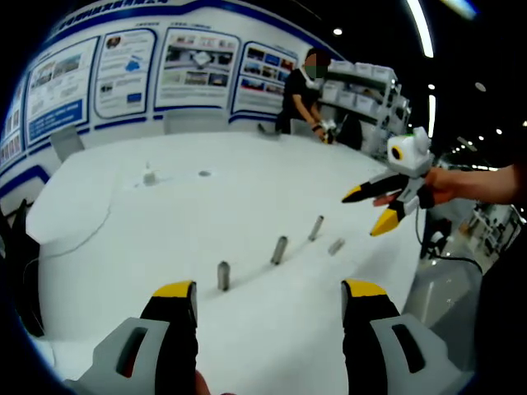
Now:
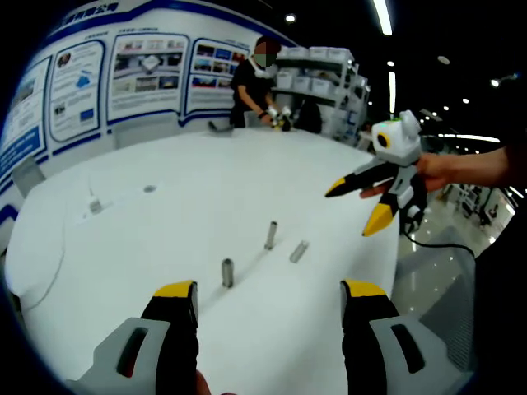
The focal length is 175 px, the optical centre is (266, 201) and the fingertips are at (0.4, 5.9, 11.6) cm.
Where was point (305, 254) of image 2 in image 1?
[340, 249]
